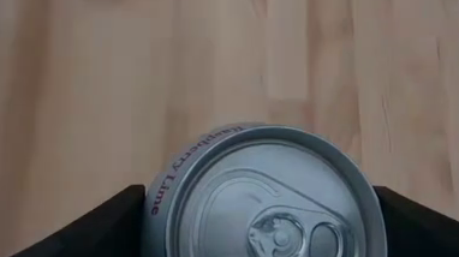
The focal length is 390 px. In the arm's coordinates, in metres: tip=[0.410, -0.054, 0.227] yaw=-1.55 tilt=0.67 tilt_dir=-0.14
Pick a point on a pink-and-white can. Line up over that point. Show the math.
Pink-and-white can: at (261, 237)
Where the gripper would land: (265, 209)
Error right in the picture ≈ -0.005 m
Error up in the picture ≈ -0.009 m
Picture right, in the arm's axes = (cos(yaw), sin(yaw)) = (cos(-1.55), sin(-1.55)) = (0.021, -1.000)
Picture up, in the arm's axes = (-sin(yaw), cos(yaw)) = (1.000, 0.021)
Move = error right × picture right + error up × picture up = -0.005 × (0.021, -1.000) + (-0.009) × (1.000, 0.021) = (-0.009, 0.005) m
Goal = tip + move = (0.410, -0.054) + (-0.009, 0.005) = (0.401, -0.049) m
Length of the move = √((-0.009)² + 0.005²) = 0.010 m
Lined up before moving (within 0.02 m)? 0.010 < 0.02, so yes
